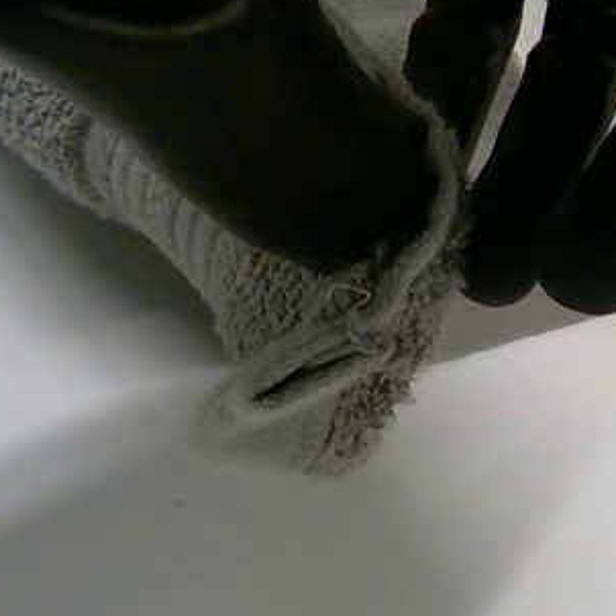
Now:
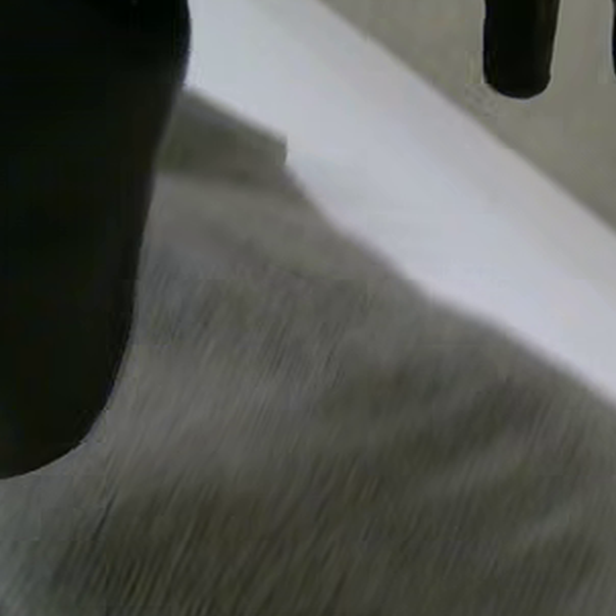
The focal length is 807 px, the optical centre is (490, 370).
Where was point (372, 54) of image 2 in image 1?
out of view
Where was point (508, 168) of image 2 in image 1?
out of view
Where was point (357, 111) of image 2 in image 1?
out of view
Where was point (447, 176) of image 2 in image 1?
out of view
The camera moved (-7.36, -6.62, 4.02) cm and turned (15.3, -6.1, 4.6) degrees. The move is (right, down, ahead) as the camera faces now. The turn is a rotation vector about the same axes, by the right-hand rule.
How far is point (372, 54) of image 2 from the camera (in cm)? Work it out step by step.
Match in image 1: out of view, so can't triangulate
Depth ≈ 78.5 cm
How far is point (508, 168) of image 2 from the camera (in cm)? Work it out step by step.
Match in image 1: out of view, so can't triangulate
Depth ≈ 70.0 cm
